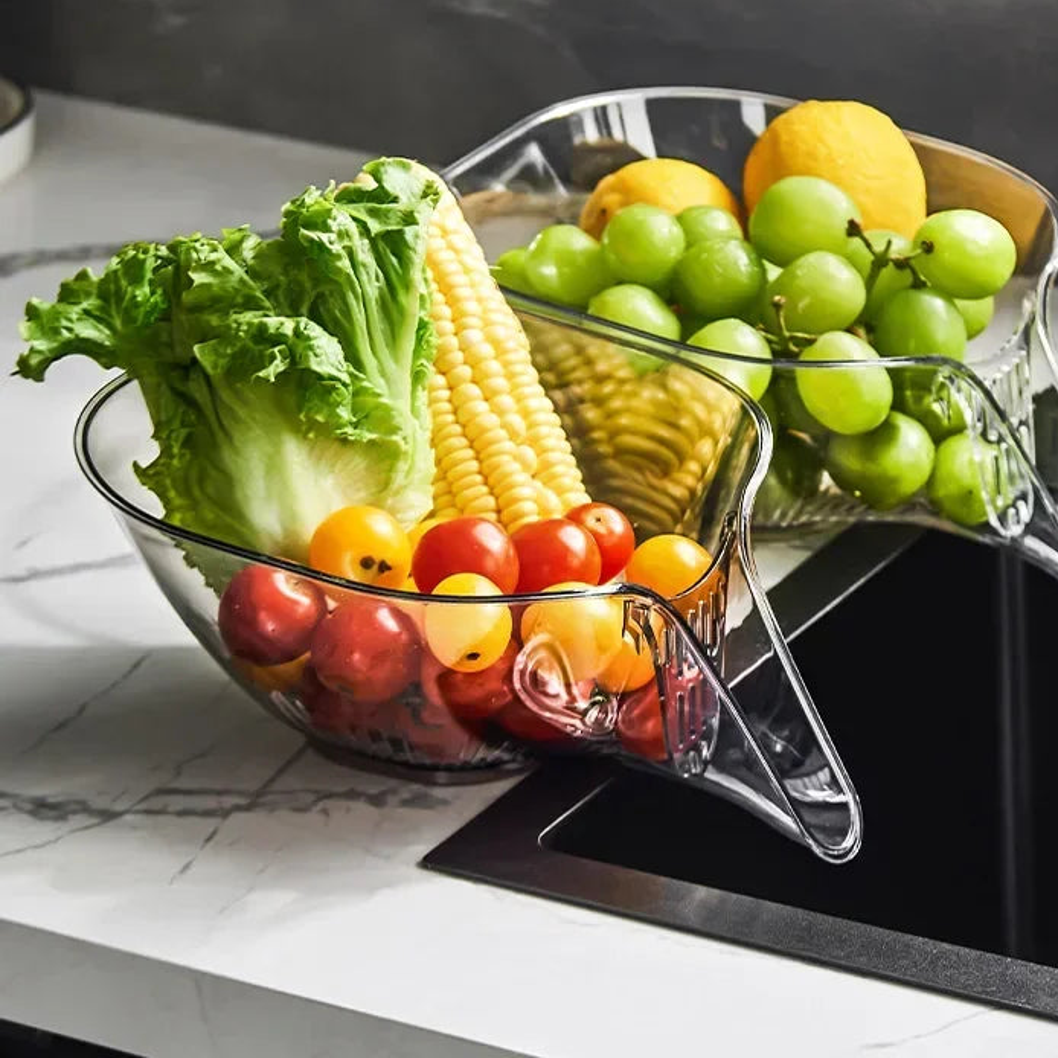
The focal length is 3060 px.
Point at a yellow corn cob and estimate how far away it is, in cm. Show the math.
Pixel: (488, 394)
Opposite edges: (445, 189), (519, 525)
Size in pixels = √((519 − 445)² + (525 − 189)²) = 344 px
Physical size ≈ 12.2 cm
Distance from the camera = focal length × physical size ÷ size in pixels = 3060 × 12.2 ÷ 344 = 108.5 cm
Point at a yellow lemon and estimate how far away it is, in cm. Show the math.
Pixel: (843, 160)
Opposite edges: (763, 133), (926, 188)
Size in pixels = √((926 − 763)² + (188 − 133)²) = 172 px
Physical size ≈ 7.0 cm
Distance from the camera = focal length × physical size ÷ size in pixels = 3060 × 7.0 ÷ 172 = 124.5 cm
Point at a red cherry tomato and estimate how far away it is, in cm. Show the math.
Pixel: (270, 615)
Opposite edges: (220, 624), (325, 604)
Size in pixels = √((325 − 220)² + (624 − 604)²) = 107 px
Physical size ≈ 3.4 cm
Distance from the camera = focal length × physical size ÷ size in pixels = 3060 × 3.4 ÷ 107 = 97.2 cm
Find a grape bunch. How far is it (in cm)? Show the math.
Pixel: (811, 322)
Opposite edges: (551, 226), (999, 459)
Size in pixels = √((999 − 551)² + (459 − 226)²) = 505 px
Physical size ≈ 19.4 cm
Distance from the camera = focal length × physical size ÷ size in pixels = 3060 × 19.4 ÷ 505 = 117.6 cm
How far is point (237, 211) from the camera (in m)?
1.479
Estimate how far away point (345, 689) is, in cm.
98.7
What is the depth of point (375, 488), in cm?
103.3
